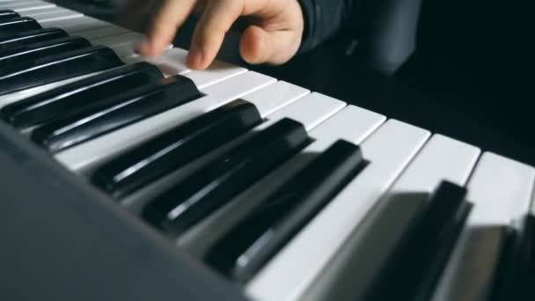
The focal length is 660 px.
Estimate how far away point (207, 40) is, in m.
0.363
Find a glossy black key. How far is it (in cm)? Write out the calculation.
Position in the image: (175, 148)
Opposite edges: (98, 185), (256, 109)
Span in the image = √((256 − 98)² + (185 − 109)²) = 175 px
Actual span ≈ 7.6 cm
Distance = focal length × actual span ÷ span in the image = 660 × 7.6 ÷ 175 = 28.7 cm
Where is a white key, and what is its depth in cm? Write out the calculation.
Position in the image: (159, 123)
Opposite edges: (62, 164), (270, 77)
Span in the image = √((270 − 62)² + (164 − 77)²) = 225 px
Actual span ≈ 10.5 cm
Distance = focal length × actual span ÷ span in the image = 660 × 10.5 ÷ 225 = 30.8 cm
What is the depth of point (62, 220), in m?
0.237
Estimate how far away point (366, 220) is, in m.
0.268
